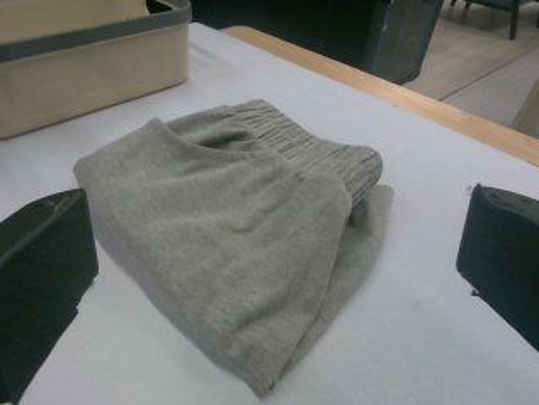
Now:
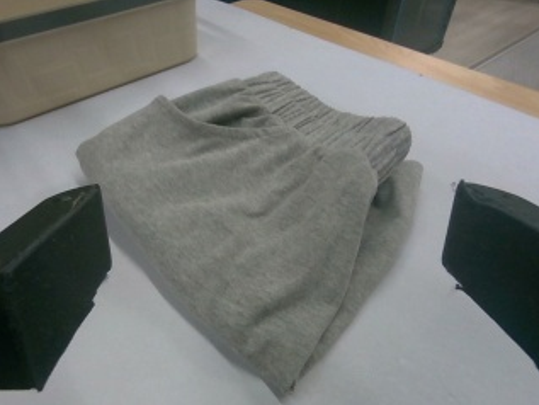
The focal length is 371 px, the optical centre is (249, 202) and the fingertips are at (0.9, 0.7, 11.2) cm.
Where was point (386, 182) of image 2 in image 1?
[360, 204]
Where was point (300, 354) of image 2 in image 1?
[279, 358]
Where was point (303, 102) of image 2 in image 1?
[286, 129]
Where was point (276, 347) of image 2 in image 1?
[257, 351]
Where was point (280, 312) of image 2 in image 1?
[262, 320]
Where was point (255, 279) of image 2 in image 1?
[240, 290]
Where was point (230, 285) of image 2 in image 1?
[217, 294]
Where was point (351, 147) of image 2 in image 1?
[328, 171]
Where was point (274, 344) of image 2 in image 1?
[256, 348]
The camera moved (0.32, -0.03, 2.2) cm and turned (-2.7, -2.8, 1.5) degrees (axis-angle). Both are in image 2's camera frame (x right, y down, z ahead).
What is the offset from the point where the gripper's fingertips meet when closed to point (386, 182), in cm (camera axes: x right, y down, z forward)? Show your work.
Same point in image 1: (360, 204)
Lens distortion: small
Without the rotation = (360, 204) rotated by (2.7, 2.8, -1.5) degrees = (380, 183)
Parallax in x = 380 - 386 = -6 px, too small to triangulate
Depth ~ 25.9 cm
Right of the camera = (x - centre x) * depth / focal length = (386 - 249) * 25.9 / 371 = 9.6 cm
Down from the camera = (y - centre y) * depth / focal length = (182 - 202) * 25.9 / 371 = -1.4 cm
From the fingertips = (right, down, depth) - fingertips = (9.6, -1.4, 25.9) - (0.9, 0.7, 11.2) = (8.7, -2.1, 14.7) cm
Is that point where the fingertips would close? no
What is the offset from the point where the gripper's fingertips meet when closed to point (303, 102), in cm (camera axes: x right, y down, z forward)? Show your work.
Same point in image 1: (286, 129)
Lens distortion: small
Without the rotation = (286, 129) rotated by (2.7, 2.8, -1.5) degrees = (303, 109)
Parallax in y = 109 - 102 = 7 px, too small to triangulate
Depth ~ 28.5 cm
Right of the camera = (x - centre x) * depth / focal length = (303 - 249) * 28.5 / 371 = 4.1 cm
Down from the camera = (y - centre y) * depth / focal length = (102 - 202) * 28.5 / 371 = -7.7 cm
From the fingertips = (right, down, depth) - fingertips = (4.1, -7.7, 28.5) - (0.9, 0.7, 11.2) = (3.2, -8.4, 17.3) cm
Is that point where the fingertips would close? no
